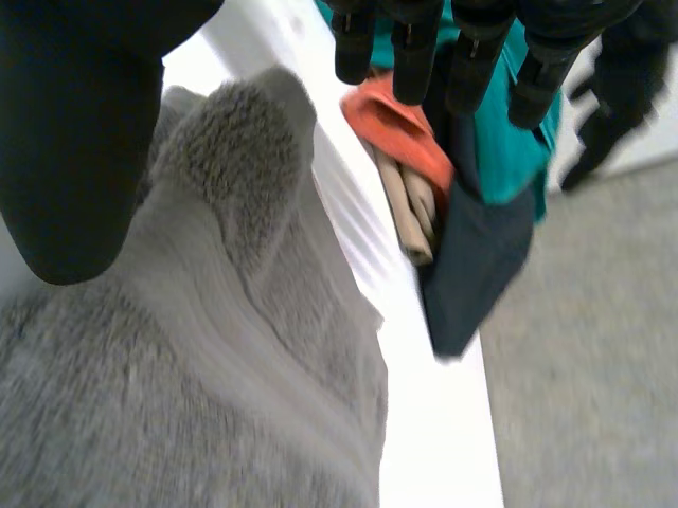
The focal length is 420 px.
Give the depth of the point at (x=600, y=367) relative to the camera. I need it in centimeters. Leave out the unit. 60.1
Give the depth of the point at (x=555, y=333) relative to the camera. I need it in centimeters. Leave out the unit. 66.1
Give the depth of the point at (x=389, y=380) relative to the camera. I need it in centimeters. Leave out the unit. 32.4
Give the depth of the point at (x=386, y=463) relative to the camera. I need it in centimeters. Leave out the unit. 28.6
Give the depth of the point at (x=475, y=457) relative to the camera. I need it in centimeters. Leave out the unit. 48.7
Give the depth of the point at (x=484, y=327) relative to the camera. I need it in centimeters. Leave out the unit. 73.0
